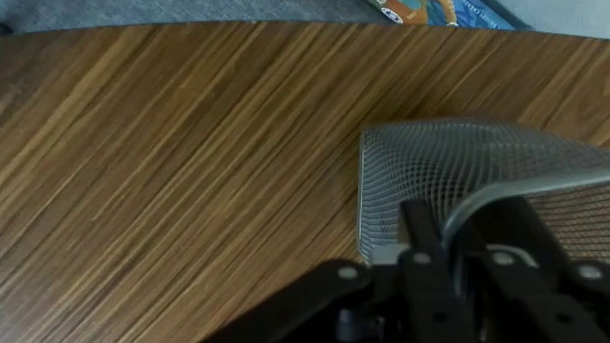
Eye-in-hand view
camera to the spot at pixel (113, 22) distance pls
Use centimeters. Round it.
66 cm
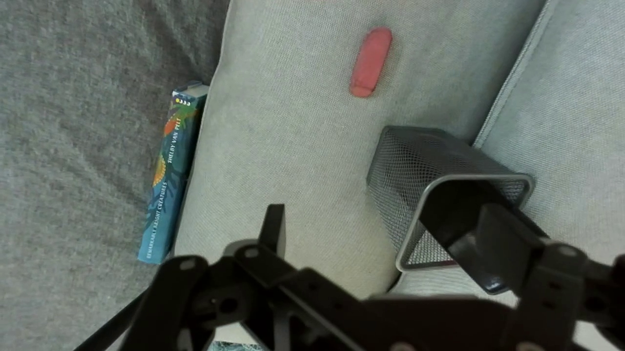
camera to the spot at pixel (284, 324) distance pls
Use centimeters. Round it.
10 cm
